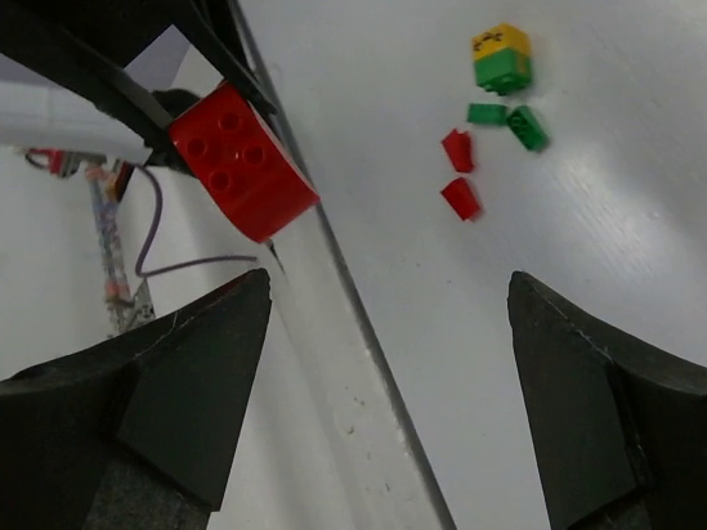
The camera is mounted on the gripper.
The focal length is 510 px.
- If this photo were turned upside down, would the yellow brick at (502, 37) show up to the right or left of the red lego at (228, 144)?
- Left
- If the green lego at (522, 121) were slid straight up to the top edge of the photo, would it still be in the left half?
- No
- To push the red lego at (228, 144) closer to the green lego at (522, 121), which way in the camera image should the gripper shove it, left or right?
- Right
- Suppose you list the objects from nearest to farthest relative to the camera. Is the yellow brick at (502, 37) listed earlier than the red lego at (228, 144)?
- No
